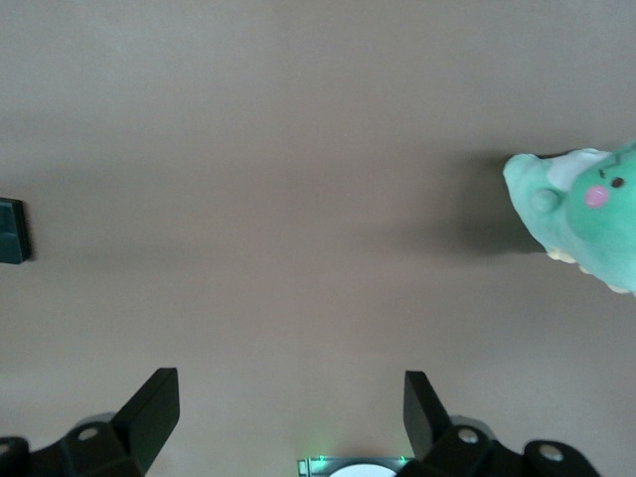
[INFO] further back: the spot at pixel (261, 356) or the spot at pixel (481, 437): The spot at pixel (261, 356)
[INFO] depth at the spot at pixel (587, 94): 407 mm
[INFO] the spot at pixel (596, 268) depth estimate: 333 mm
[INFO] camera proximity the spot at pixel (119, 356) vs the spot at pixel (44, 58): The spot at pixel (44, 58)
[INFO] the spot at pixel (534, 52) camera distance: 392 mm
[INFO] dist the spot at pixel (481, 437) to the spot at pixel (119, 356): 581 mm
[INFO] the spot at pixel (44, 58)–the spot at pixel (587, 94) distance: 579 mm
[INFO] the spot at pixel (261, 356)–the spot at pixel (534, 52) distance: 500 mm
